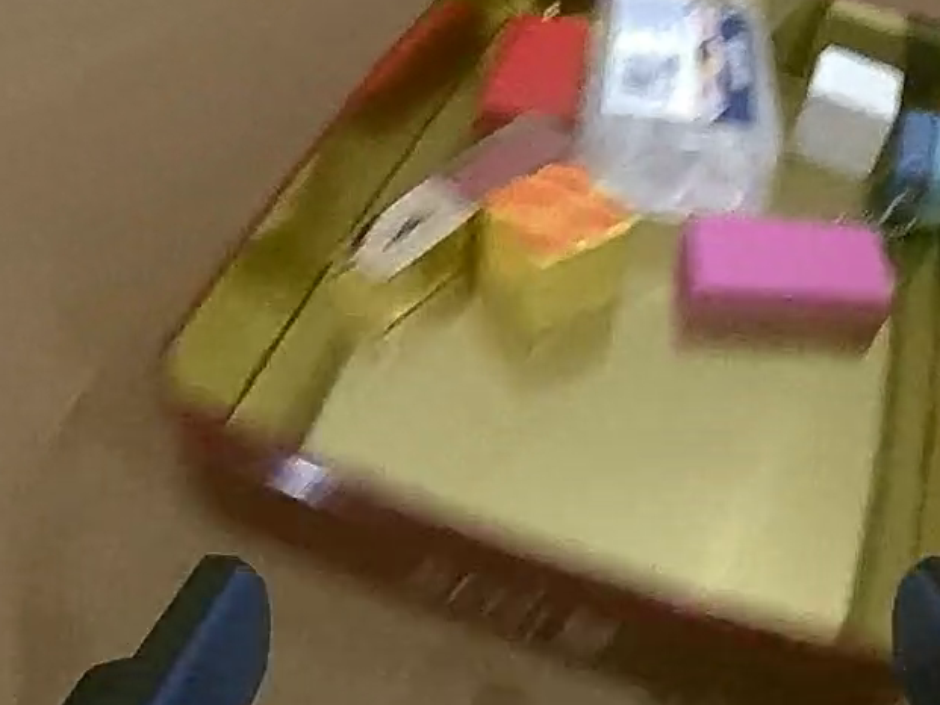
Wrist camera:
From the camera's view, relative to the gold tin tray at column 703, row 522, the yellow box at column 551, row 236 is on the left.
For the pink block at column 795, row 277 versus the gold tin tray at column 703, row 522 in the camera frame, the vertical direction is up.
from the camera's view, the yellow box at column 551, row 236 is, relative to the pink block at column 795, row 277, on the left.
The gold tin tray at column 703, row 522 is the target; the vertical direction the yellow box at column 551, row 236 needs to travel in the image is down.
